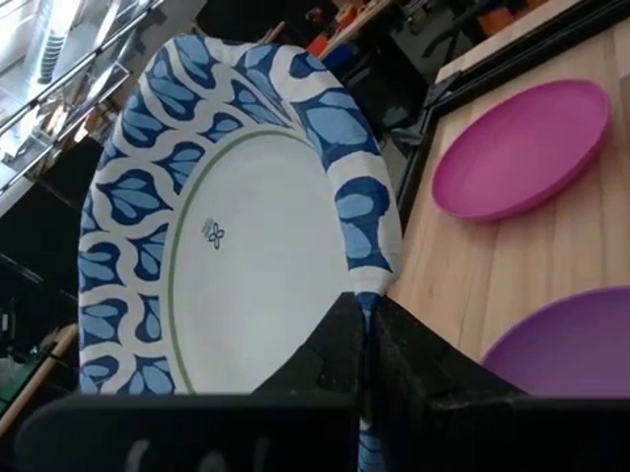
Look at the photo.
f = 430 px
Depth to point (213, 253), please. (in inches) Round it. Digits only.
8
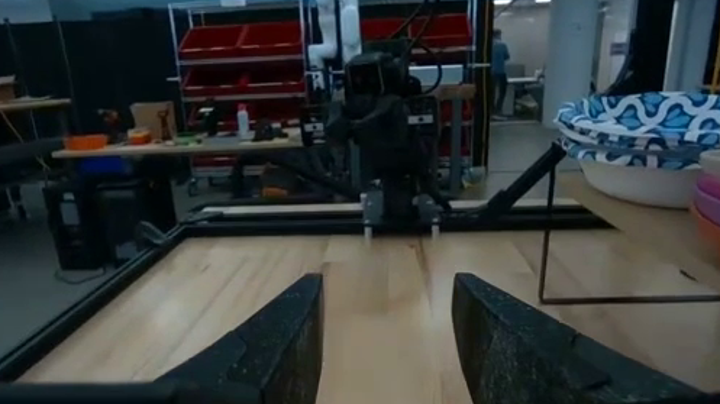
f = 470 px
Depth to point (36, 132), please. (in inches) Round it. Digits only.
144
